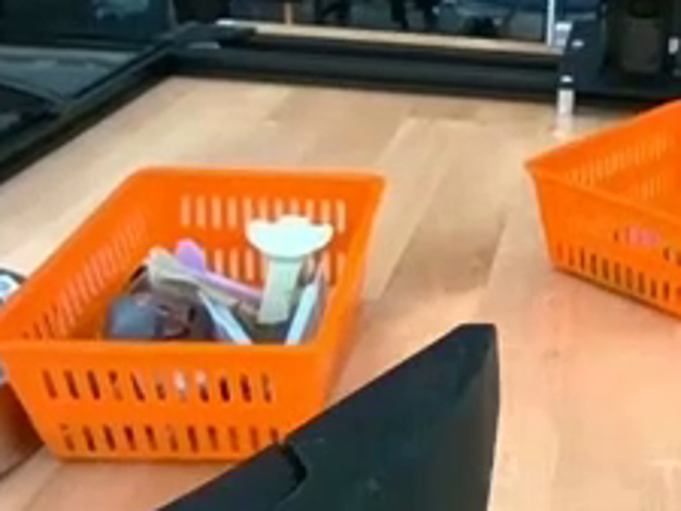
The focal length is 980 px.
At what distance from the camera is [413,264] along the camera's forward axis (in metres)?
0.518

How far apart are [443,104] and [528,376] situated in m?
0.376

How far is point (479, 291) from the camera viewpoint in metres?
0.487

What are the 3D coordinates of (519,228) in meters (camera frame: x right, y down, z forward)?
(0.101, -0.015, 0.551)

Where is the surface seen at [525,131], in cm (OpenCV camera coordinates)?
(13.2, -8.9, 69.3)

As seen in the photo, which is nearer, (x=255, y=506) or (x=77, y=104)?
(x=255, y=506)

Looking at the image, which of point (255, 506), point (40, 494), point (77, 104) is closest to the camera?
point (255, 506)

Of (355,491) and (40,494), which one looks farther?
(40,494)

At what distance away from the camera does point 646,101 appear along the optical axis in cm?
71.5

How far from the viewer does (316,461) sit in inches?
2.96

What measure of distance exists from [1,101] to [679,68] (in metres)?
0.465

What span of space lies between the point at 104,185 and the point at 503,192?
0.766ft

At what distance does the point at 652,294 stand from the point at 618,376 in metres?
0.062

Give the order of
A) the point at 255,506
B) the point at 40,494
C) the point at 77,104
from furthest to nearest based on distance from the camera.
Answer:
the point at 77,104, the point at 40,494, the point at 255,506

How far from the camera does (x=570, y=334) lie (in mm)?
446

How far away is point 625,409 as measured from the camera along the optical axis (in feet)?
1.280

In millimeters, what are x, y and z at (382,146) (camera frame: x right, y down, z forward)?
(31, -74, 674)

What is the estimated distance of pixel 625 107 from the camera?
727 mm

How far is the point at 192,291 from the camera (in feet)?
1.345

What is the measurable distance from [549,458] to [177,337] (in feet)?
0.480

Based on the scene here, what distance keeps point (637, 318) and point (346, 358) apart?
136mm

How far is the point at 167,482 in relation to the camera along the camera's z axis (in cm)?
37.6
